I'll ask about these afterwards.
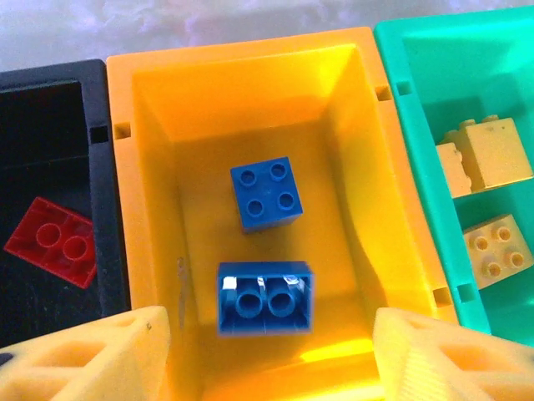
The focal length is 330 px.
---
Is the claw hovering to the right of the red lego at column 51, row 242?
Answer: Yes
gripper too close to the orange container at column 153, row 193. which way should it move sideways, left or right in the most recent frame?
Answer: Right
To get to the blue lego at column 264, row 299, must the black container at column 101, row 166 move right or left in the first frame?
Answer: Right
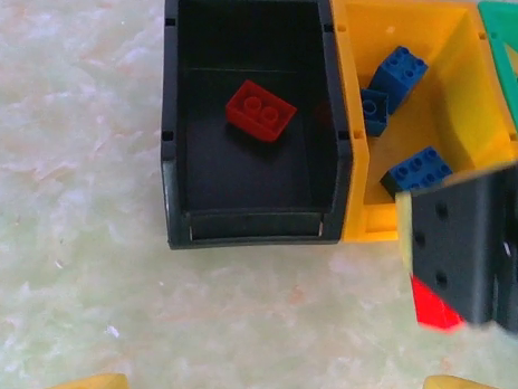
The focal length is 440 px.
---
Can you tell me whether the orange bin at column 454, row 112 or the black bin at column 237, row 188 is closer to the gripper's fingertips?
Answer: The black bin
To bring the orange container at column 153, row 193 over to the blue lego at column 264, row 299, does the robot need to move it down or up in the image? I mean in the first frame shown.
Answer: Down
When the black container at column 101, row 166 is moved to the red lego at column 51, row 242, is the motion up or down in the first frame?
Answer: Down
